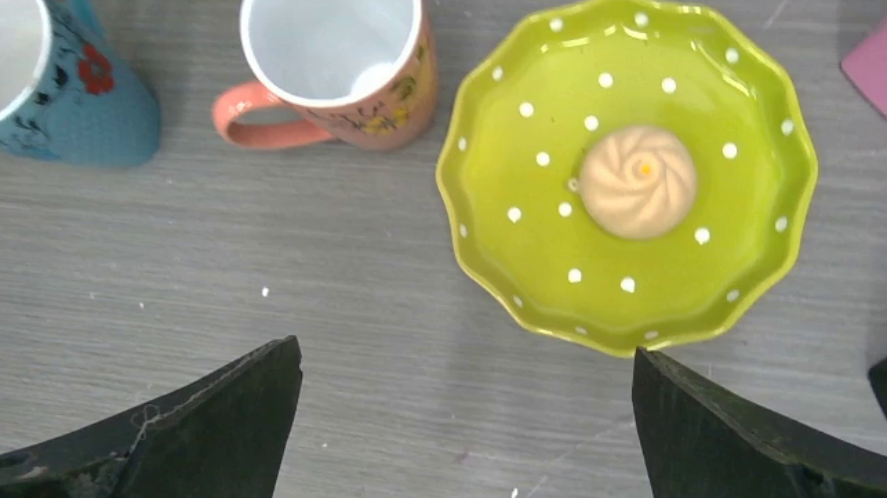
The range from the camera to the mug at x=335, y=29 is 12 inches.
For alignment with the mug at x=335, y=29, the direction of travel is left.
